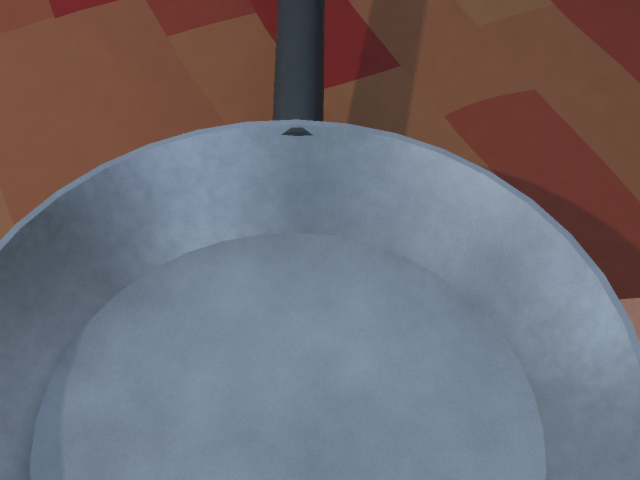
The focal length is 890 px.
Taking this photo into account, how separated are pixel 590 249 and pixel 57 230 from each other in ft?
0.736

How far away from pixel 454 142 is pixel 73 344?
0.662 ft

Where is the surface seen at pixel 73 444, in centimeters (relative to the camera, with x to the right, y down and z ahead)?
(-8.9, 7.4, 32.1)

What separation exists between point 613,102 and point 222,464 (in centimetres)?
27.2

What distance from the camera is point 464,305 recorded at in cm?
36.3

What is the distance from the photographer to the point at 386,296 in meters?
0.365

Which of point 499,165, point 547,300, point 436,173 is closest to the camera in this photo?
point 547,300

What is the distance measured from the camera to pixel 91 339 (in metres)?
0.349

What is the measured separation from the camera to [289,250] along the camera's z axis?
380 mm

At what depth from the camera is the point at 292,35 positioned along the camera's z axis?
0.395 metres

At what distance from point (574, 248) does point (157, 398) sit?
16.5cm

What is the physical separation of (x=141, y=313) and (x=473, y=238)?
0.449ft

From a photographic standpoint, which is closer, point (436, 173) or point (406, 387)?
point (406, 387)

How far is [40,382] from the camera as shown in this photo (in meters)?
0.333

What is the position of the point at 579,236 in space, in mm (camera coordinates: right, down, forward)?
(115, -2, 395)

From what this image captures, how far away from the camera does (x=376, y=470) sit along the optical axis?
31.6 cm

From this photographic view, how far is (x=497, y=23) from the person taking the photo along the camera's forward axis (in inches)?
19.38

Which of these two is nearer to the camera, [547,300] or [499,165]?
[547,300]

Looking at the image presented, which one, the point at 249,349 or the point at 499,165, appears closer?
the point at 249,349

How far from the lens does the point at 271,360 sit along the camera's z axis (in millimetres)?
345

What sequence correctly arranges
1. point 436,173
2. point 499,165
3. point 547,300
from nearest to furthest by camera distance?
point 547,300 < point 436,173 < point 499,165

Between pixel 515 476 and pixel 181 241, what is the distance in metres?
0.163

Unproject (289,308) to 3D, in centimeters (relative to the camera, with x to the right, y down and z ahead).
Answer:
(-1.2, 2.8, 36.0)
